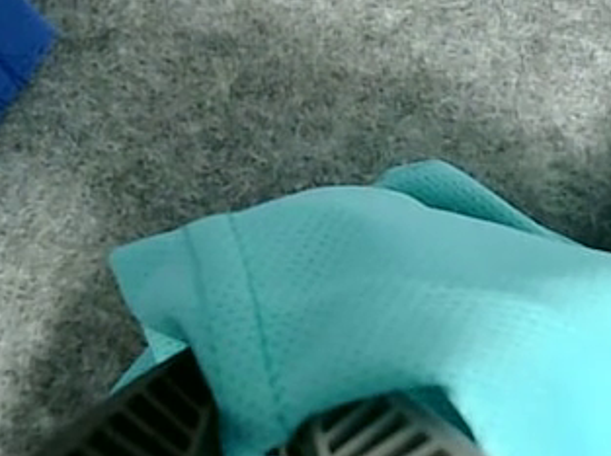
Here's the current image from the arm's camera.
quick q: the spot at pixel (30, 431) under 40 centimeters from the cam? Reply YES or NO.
YES
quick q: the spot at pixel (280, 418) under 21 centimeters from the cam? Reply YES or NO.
YES
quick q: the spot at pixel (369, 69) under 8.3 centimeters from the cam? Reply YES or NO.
NO
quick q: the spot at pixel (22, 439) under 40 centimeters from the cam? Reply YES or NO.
YES
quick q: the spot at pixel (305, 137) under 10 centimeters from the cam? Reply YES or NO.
NO
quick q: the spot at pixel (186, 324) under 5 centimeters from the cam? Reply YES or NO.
NO
